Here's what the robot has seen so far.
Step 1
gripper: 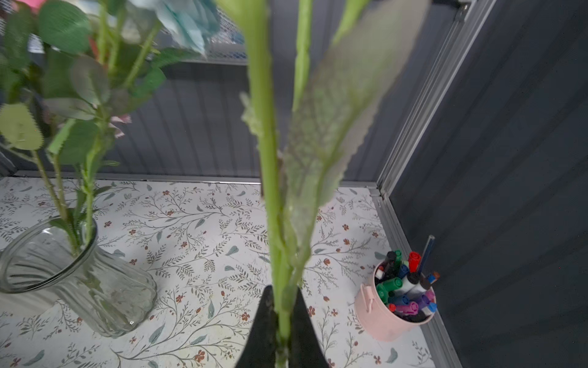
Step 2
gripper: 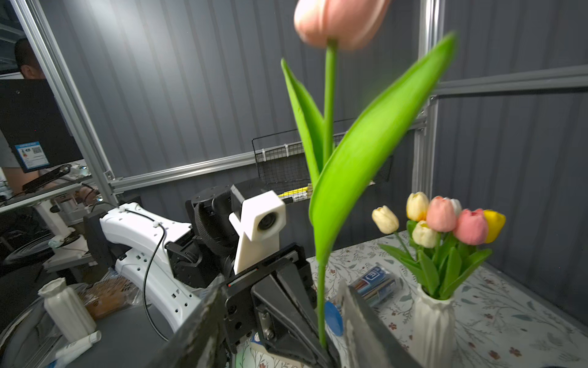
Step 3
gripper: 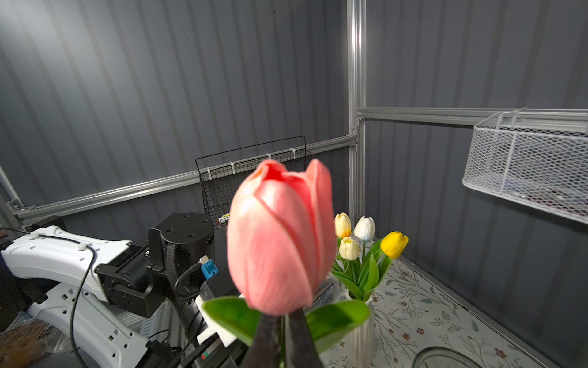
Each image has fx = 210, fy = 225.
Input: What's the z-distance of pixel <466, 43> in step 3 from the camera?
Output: 0.425 meters.
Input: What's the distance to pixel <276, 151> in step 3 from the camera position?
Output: 0.706 meters.
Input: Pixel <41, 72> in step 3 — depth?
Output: 0.458 meters.
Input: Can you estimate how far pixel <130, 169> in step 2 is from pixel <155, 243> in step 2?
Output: 0.406 meters.
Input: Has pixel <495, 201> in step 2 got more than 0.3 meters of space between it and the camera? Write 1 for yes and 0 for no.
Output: 1
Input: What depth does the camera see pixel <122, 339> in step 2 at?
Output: 0.564 meters.
